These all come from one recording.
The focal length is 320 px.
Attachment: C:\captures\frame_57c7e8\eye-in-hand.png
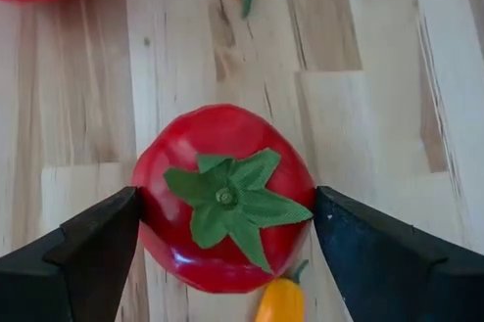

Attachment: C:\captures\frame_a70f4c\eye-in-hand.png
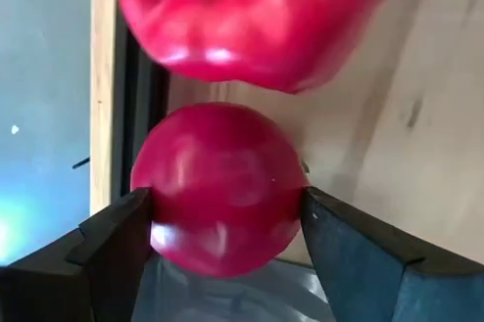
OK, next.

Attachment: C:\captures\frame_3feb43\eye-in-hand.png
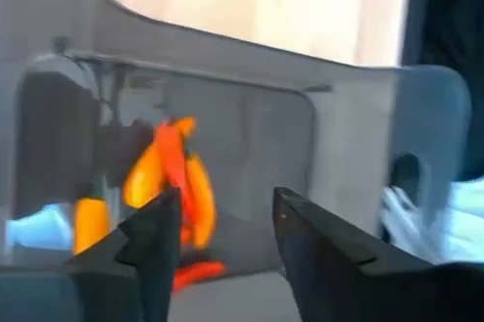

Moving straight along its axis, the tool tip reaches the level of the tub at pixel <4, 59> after 0.04 m.
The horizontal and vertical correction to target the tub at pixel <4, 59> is 0.09 m to the left and 0.05 m up.
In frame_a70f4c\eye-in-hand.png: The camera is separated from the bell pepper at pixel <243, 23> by 0.07 m.
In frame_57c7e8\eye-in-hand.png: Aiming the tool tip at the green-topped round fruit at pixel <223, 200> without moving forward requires 0.00 m to the left and 0.01 m up.
